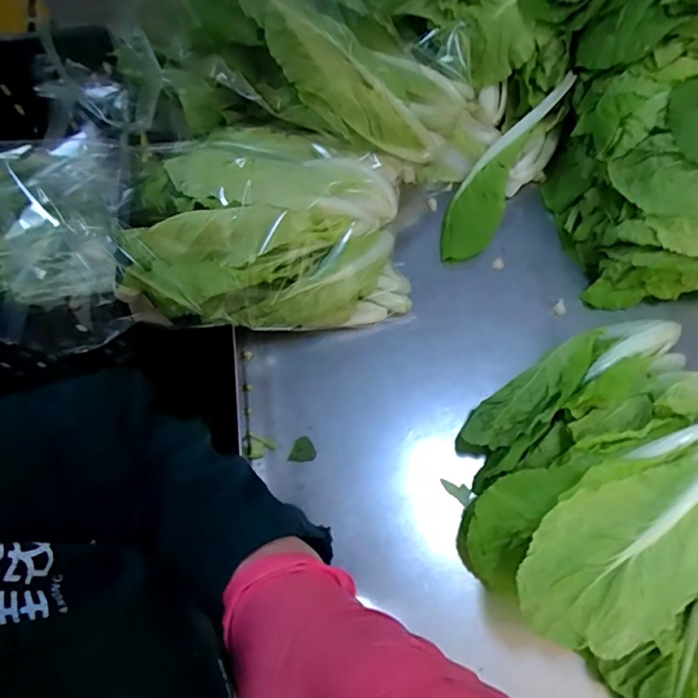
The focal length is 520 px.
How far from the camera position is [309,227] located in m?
0.563

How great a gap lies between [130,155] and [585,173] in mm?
552

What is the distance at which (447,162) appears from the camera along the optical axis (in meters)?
0.698

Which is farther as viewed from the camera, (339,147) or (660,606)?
(339,147)

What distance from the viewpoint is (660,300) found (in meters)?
0.655

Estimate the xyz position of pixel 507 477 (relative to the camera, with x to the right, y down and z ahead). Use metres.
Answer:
(0.162, 0.131, 0.531)

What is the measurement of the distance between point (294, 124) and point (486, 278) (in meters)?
0.305

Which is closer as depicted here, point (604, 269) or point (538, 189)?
point (604, 269)

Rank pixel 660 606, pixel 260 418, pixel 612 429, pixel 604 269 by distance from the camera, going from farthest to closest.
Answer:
pixel 604 269, pixel 260 418, pixel 612 429, pixel 660 606

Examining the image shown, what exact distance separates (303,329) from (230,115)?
27.8 centimetres

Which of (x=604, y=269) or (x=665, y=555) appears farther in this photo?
(x=604, y=269)

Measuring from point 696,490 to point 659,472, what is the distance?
0.107 feet

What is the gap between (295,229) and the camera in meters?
0.553

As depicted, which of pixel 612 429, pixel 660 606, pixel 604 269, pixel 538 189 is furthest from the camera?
pixel 538 189

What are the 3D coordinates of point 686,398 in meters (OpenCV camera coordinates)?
(0.348, 0.051, 0.536)

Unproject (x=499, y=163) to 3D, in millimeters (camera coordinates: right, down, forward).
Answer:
(204, -252, 704)

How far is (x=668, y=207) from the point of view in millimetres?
602

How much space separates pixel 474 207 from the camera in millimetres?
700

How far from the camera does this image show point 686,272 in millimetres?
615

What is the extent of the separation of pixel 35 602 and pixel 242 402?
37.2 cm

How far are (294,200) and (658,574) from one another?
497mm

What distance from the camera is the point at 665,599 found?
0.452 metres

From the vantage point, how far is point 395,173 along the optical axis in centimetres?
66.9
